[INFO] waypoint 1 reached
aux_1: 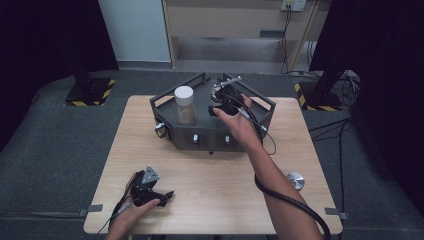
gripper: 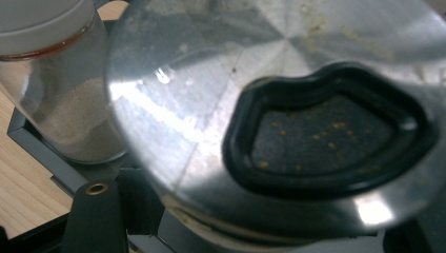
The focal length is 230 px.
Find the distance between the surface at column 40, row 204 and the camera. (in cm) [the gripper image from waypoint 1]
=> 25.6 cm
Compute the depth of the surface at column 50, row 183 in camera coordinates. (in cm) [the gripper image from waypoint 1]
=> 26.8 cm
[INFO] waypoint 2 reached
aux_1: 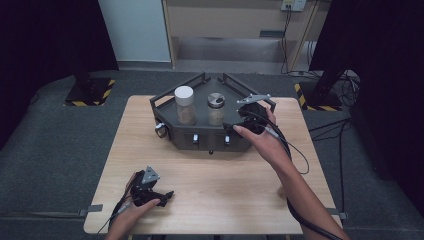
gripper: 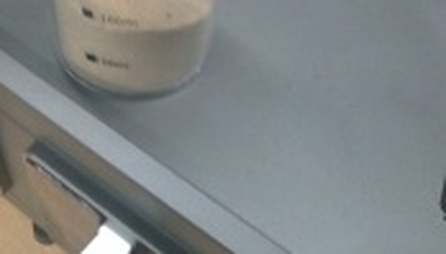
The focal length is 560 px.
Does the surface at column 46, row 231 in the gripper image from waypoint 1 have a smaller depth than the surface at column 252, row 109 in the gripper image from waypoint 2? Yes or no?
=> No
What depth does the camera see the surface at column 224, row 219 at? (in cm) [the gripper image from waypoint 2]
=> 14.8 cm
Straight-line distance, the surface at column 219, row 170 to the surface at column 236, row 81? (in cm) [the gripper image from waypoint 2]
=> 3.5 cm
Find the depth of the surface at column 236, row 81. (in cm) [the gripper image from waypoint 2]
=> 19.6 cm
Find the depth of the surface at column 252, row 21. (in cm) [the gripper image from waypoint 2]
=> 20.9 cm
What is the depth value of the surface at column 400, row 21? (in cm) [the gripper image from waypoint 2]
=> 22.0 cm
